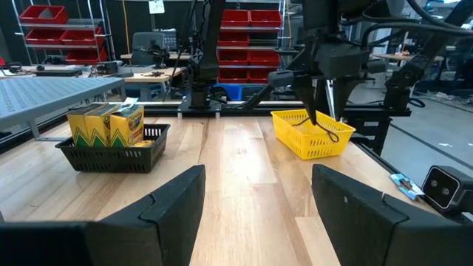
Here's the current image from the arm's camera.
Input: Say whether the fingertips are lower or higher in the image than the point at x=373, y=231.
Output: The fingertips are higher in the image.
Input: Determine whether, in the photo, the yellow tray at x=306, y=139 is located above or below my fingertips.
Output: The yellow tray at x=306, y=139 appears above the fingertips in the photo.
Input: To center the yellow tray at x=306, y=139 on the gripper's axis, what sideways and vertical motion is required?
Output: It's 109 millimetres right and 97 millimetres down.
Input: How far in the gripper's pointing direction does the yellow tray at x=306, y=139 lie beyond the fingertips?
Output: 302 millimetres or so.
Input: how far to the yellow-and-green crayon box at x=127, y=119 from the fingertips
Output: Around 325 millimetres, I'd say.
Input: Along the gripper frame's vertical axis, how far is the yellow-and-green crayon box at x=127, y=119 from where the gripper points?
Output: It's 49 millimetres down.
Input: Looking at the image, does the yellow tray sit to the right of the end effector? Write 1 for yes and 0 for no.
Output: 1
